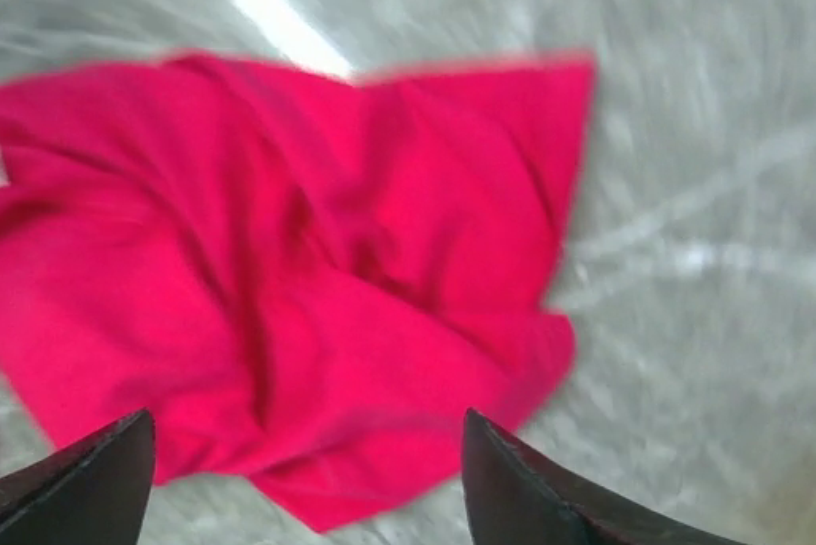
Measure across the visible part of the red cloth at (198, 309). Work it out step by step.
Physical size ≈ 23.0 cm
Opposite edges: (197, 470), (201, 55)
Size in the image = sqrt((201 - 197)^2 + (470 - 55)^2) = 415 px
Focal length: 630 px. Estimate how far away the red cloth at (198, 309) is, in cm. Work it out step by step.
Distance from the camera = focal length * physical size / size in the image = 630 * 23.0 / 415 = 34.9 cm
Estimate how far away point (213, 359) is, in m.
0.335
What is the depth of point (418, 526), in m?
0.367
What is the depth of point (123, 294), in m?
0.339
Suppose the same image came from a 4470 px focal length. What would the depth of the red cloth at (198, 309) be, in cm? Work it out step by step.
Distance from the camera = focal length * physical size / size in the image = 4470 * 23.0 / 415 = 247.7 cm
